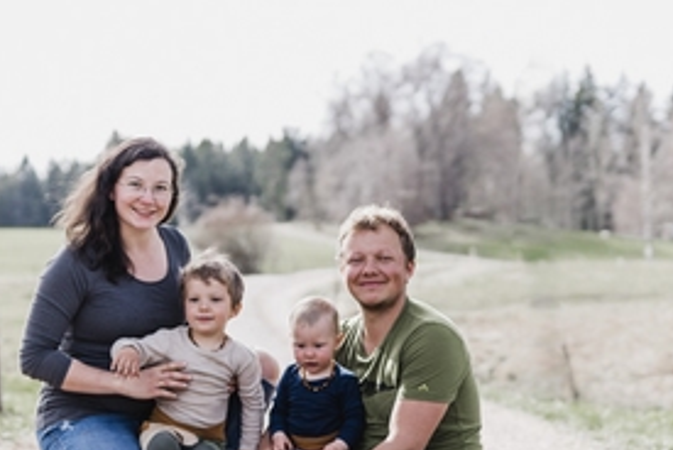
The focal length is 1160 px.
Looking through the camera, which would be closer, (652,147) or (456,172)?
(456,172)

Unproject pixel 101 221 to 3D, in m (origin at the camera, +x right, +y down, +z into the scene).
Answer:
(-1.13, -0.02, 5.56)

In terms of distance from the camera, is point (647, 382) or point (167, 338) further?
point (647, 382)

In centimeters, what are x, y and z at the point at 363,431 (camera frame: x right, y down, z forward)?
(12, 91, 510)

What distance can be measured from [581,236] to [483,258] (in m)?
19.8

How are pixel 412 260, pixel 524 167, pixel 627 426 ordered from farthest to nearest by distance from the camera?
pixel 524 167, pixel 627 426, pixel 412 260

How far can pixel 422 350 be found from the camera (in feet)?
15.8

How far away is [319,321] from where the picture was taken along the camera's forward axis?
4910 mm

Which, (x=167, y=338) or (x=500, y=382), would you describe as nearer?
(x=167, y=338)

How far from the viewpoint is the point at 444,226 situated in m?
56.2

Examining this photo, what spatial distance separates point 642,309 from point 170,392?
81.7 ft

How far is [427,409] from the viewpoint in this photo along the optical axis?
4.77 metres

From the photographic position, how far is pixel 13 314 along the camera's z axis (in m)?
30.4

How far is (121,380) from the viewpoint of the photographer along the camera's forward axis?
17.3 ft

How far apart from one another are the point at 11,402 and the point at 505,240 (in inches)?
1720

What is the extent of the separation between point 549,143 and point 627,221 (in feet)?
27.6

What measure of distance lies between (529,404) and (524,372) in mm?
5088

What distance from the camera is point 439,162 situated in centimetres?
5574

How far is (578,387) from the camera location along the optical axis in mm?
18869

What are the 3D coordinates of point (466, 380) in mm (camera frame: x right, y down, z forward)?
(554, 667, 4992)

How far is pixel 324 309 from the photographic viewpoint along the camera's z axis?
16.2ft

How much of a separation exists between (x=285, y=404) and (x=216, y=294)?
0.59 m

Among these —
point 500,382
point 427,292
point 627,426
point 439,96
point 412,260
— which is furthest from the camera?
point 439,96
